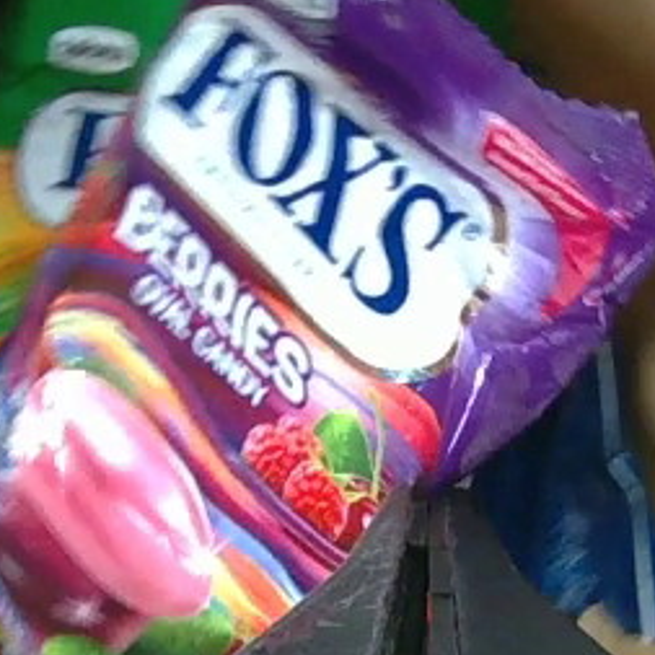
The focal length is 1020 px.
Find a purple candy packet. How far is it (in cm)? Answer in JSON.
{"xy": [345, 252], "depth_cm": 15.0}
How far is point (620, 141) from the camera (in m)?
0.137
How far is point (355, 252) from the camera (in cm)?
14.9
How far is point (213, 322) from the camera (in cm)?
15.9
